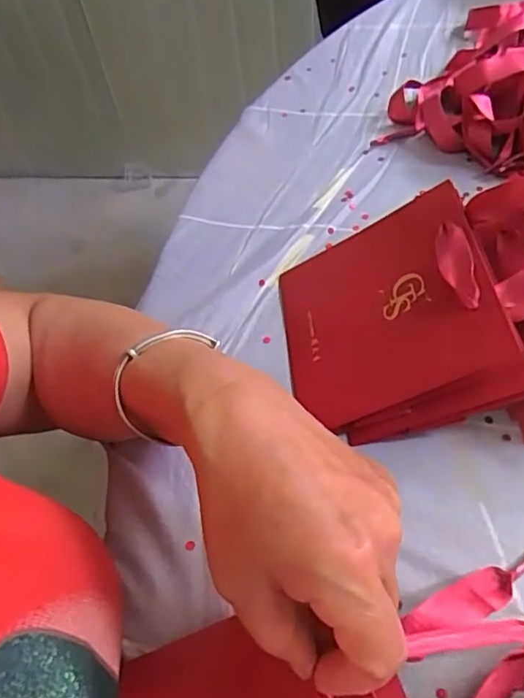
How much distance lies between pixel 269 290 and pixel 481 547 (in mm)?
224

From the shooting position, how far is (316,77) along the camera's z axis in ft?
1.95

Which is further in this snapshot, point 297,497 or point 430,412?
point 430,412

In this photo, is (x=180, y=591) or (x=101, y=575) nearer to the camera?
(x=101, y=575)

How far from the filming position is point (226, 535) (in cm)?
21.0

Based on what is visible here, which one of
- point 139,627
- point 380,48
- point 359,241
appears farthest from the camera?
point 380,48

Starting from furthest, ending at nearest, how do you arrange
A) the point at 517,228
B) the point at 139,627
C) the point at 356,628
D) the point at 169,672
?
the point at 517,228 > the point at 139,627 > the point at 169,672 > the point at 356,628

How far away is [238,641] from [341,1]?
1.07 m

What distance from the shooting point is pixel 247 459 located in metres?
0.21

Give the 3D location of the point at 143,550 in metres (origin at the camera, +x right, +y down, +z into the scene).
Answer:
(-0.067, 0.115, 0.322)

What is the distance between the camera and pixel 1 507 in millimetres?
250

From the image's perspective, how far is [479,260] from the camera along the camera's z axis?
0.32 metres

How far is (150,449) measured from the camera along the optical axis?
0.35 meters

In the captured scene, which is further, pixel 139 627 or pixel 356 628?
pixel 139 627

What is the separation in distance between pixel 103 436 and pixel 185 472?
2.20 inches

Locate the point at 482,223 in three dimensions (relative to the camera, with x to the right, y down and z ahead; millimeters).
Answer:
(132, -75, 334)

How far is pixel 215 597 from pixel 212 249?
0.26 meters

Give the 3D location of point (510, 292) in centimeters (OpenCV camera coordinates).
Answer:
(14.0, -3.2, 31.4)

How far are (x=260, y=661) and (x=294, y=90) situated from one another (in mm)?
524

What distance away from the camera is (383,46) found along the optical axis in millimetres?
616

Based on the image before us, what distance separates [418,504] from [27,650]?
8.21 inches

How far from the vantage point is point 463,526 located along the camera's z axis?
310 mm

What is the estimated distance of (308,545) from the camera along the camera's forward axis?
7.47 inches
